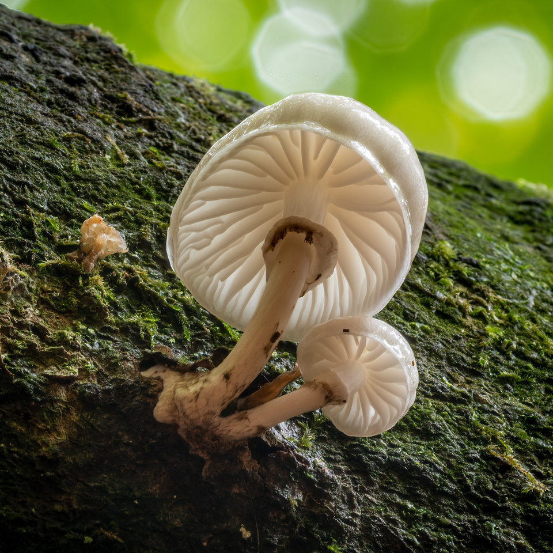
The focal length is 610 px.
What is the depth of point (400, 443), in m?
0.127
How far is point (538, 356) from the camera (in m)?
0.161
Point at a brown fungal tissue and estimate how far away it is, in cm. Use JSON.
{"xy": [97, 242], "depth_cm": 12.1}
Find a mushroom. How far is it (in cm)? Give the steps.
Location: (292, 231)
Edges: (160, 418), (373, 113)
Size in the image = sqrt((373 - 160)**2 + (418 - 113)**2) = 372 px
True size ~ 6.7 cm
Distance = focal length * true size / size in the image = 610 * 6.7 / 372 = 11.0 cm
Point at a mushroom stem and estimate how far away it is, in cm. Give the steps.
Location: (258, 329)
Edges: (208, 415), (308, 242)
Size in the image = sqrt((308 - 208)**2 + (415 - 242)**2) = 200 px
True size ~ 3.4 cm
Distance = focal length * true size / size in the image = 610 * 3.4 / 200 = 10.4 cm
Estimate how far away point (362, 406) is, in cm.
11.8
